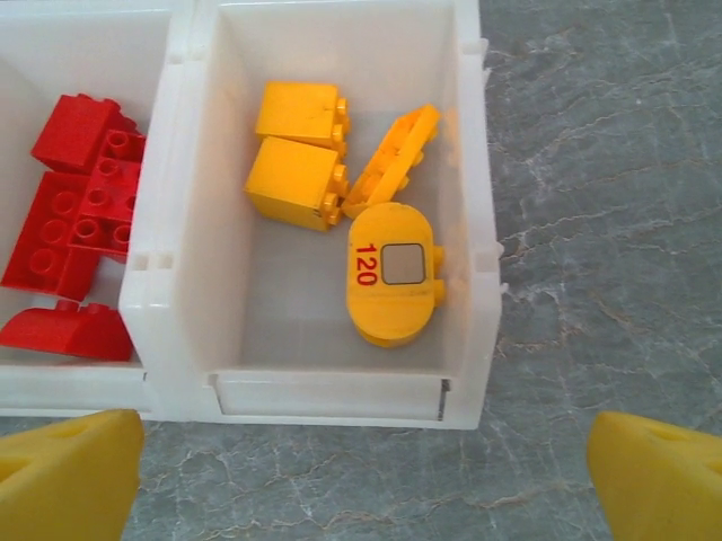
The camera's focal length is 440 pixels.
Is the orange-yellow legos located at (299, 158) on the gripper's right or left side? left
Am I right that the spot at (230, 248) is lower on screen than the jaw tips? no
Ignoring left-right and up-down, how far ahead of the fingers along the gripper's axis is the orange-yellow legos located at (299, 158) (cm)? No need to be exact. around 15 cm
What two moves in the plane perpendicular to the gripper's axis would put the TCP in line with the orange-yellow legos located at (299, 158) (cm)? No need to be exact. left 3 cm, up 3 cm
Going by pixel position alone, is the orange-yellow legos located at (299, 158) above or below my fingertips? above
